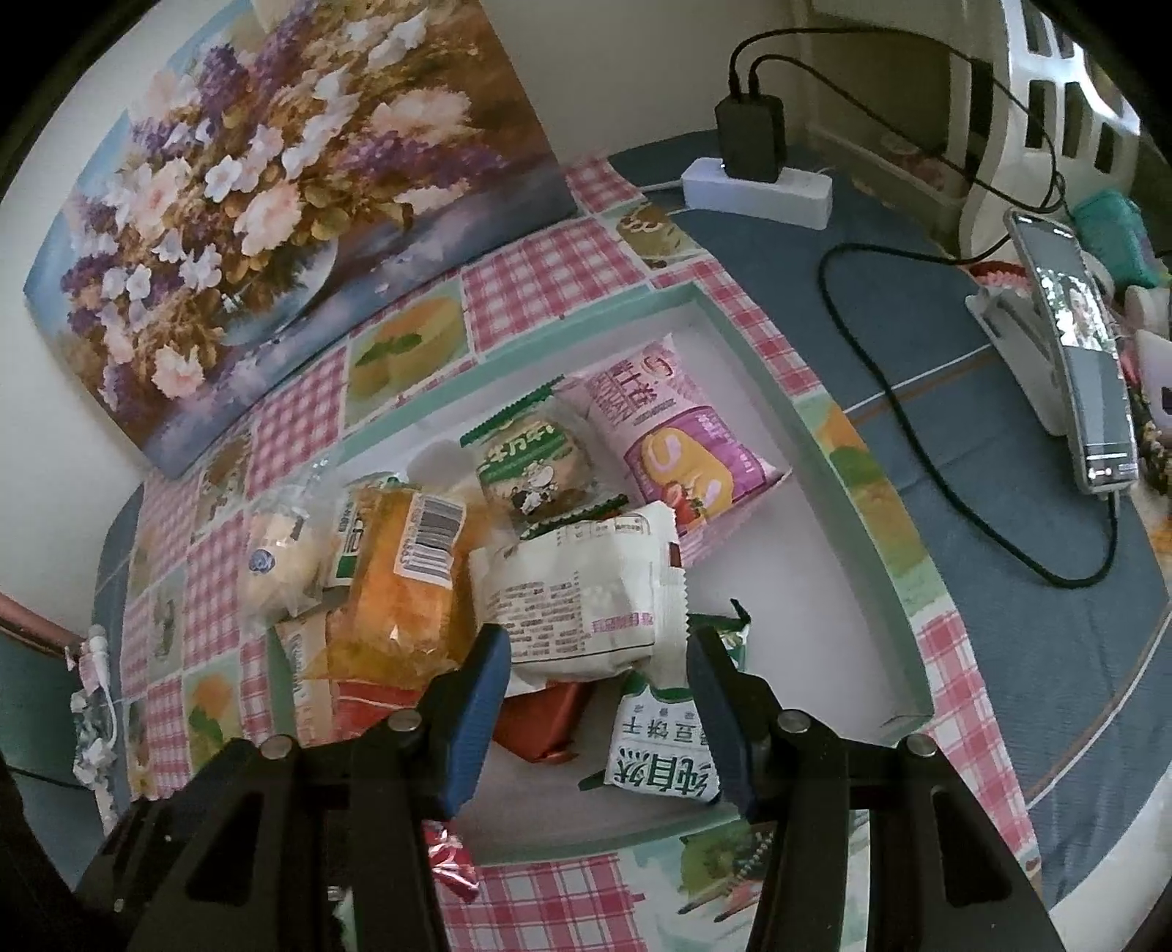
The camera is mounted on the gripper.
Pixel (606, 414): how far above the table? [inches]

It's 1.4 in up.

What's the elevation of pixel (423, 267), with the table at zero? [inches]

It's 0.6 in up.

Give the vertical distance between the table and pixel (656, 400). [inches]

It's 1.6 in up.

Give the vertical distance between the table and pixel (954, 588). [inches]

It's 0.0 in up.

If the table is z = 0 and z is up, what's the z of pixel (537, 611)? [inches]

It's 1.8 in up.

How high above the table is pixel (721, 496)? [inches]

It's 1.2 in up.

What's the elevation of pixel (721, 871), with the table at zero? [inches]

Its height is 0.0 in.

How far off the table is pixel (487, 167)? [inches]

Its height is 2.8 in.

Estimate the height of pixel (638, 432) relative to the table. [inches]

Its height is 1.5 in.

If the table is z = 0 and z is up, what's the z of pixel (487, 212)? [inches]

Its height is 1.3 in.

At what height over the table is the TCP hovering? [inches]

I'd estimate 2.2 in.

